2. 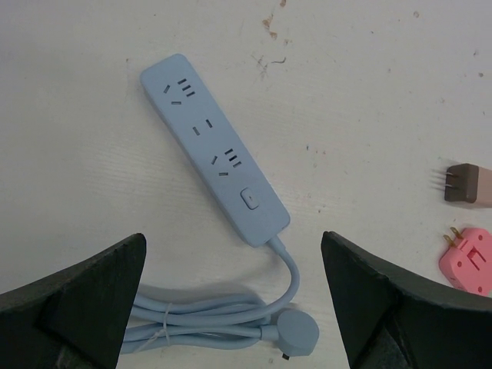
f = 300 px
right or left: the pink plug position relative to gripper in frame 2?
Right.
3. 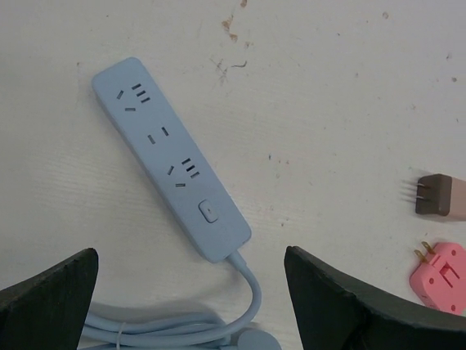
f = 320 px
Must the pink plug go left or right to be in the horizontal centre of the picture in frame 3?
Left.
